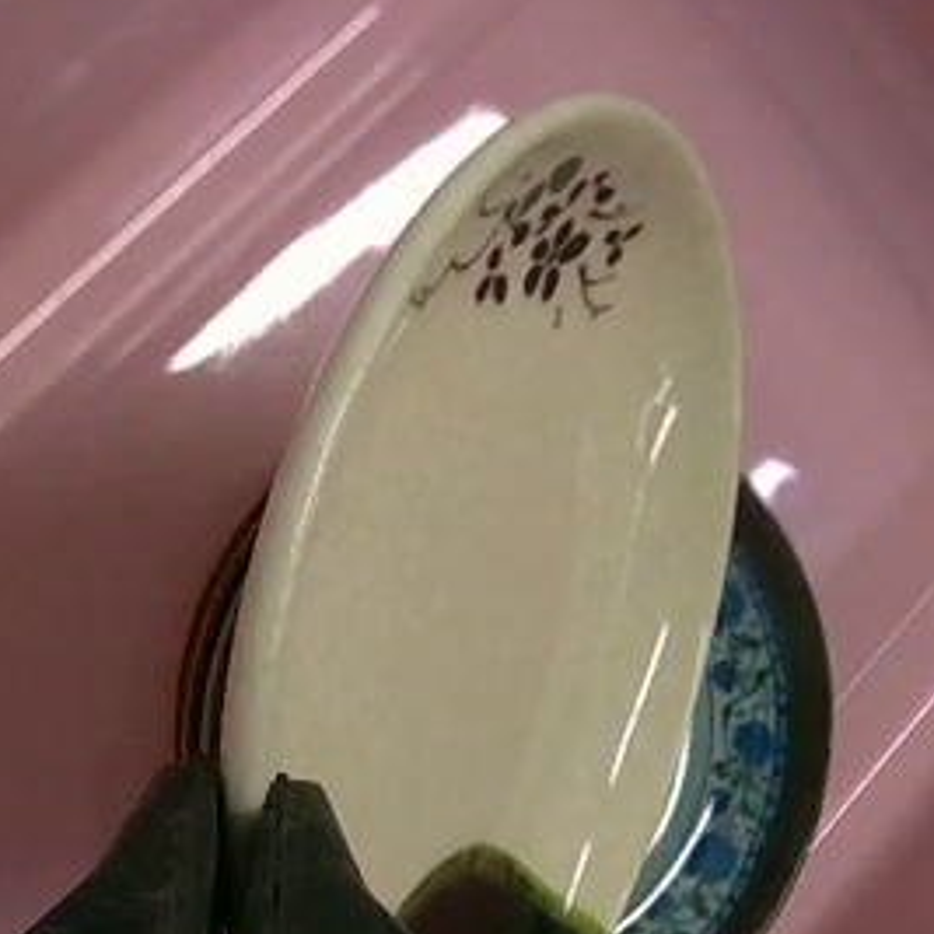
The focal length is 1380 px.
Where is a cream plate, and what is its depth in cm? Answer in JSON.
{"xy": [494, 547], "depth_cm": 17.5}
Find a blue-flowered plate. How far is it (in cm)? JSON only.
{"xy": [757, 750], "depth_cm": 32.8}
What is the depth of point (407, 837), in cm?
17.8
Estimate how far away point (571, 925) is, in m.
0.201
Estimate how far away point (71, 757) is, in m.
0.307
